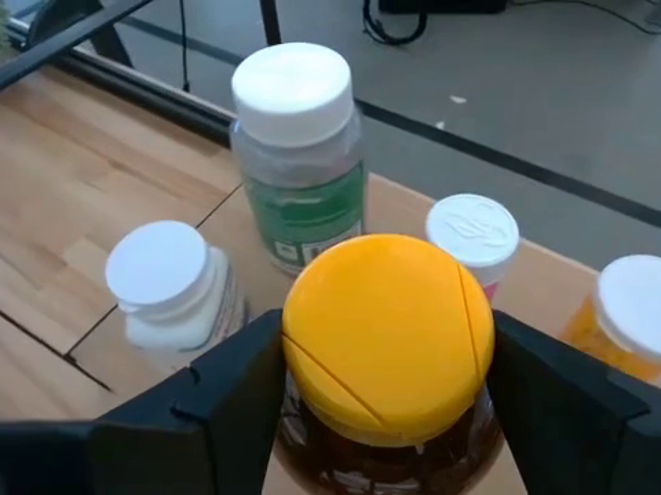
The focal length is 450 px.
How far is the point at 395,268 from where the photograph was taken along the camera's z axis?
0.332 feet

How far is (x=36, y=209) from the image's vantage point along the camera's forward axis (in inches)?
14.59

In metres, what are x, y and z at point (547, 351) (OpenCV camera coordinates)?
(0.039, 0.019, 0.079)

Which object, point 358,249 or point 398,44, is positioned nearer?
point 358,249

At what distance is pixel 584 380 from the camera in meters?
0.07

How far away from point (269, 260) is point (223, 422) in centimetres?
20.9

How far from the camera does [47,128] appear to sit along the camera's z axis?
43.1 cm

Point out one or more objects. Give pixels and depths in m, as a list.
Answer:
- amber bottle (384, 344): 0.091 m

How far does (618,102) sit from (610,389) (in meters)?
2.03

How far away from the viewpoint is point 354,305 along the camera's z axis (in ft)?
0.32

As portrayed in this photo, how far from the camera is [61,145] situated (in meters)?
0.42

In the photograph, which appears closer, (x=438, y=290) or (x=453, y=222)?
(x=438, y=290)

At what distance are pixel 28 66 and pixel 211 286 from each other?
10.4 cm

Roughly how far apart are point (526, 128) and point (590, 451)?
1.76 metres

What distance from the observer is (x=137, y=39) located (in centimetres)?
209.9

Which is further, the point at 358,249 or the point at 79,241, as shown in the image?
the point at 79,241

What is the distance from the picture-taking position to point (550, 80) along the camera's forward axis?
1.78 m

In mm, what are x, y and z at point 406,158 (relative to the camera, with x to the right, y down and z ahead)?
(269, -311, 1559)
